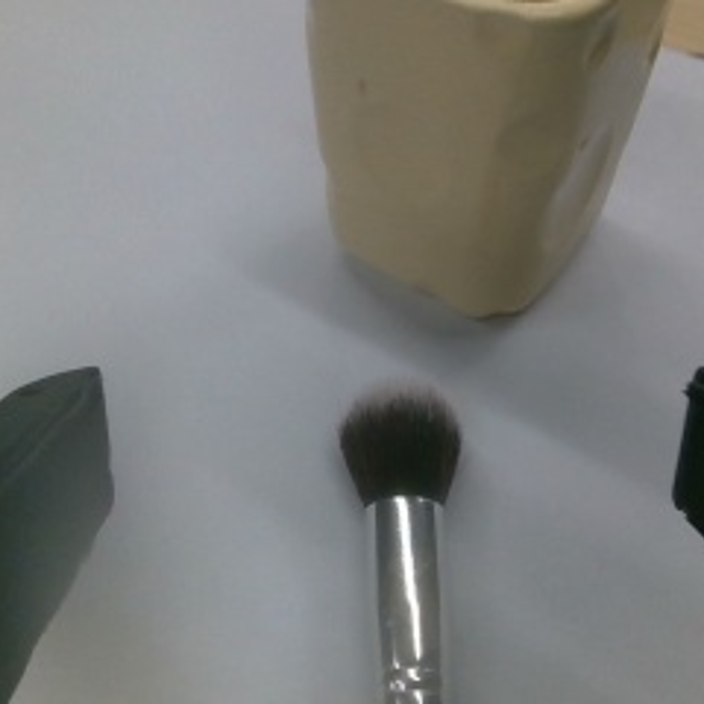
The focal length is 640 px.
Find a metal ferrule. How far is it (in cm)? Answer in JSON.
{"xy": [403, 517], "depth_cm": 16.4}
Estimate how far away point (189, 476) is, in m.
0.20
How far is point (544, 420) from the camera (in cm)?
19.6
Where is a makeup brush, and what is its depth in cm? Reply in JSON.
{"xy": [400, 429], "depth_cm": 17.1}
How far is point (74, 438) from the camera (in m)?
0.08
